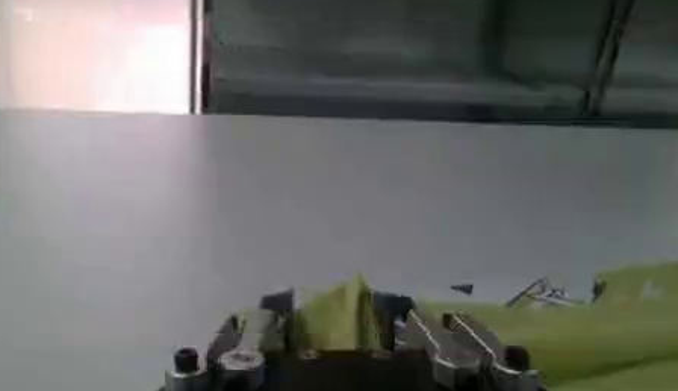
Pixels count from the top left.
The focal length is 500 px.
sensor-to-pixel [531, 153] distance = 0.599 meters
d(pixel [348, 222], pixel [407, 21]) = 1.326 meters
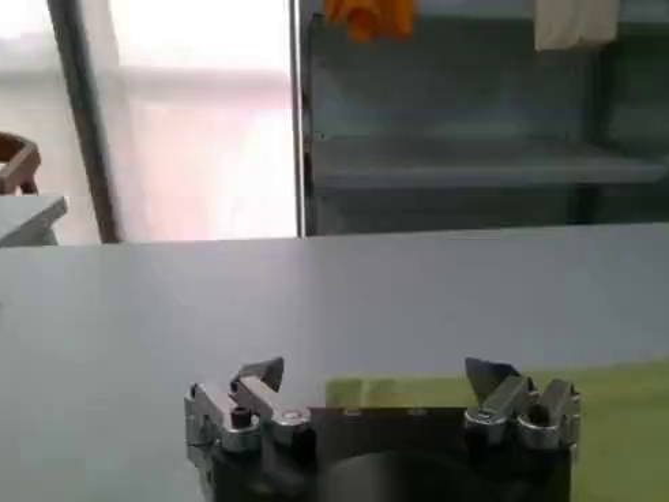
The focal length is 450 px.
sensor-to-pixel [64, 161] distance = 1.582 meters
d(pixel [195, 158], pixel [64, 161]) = 0.452 meters
